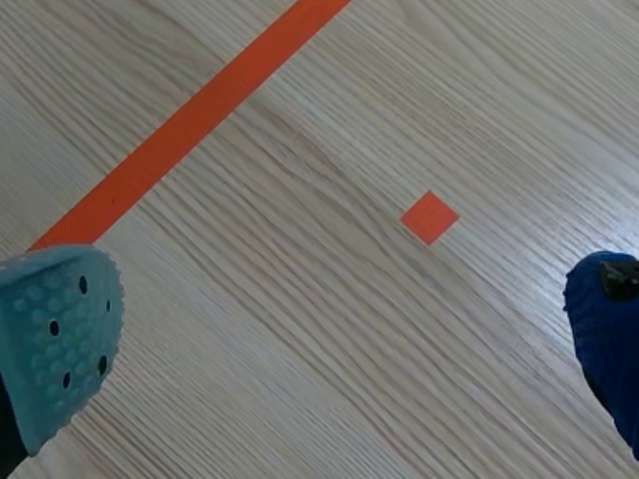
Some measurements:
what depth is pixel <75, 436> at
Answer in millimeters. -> 286
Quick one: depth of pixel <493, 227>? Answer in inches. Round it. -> 12
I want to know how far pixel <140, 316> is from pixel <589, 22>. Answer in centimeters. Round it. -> 26
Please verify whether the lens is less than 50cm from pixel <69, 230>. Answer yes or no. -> yes
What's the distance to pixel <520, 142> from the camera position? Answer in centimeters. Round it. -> 30
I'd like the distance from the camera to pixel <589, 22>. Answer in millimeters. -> 319
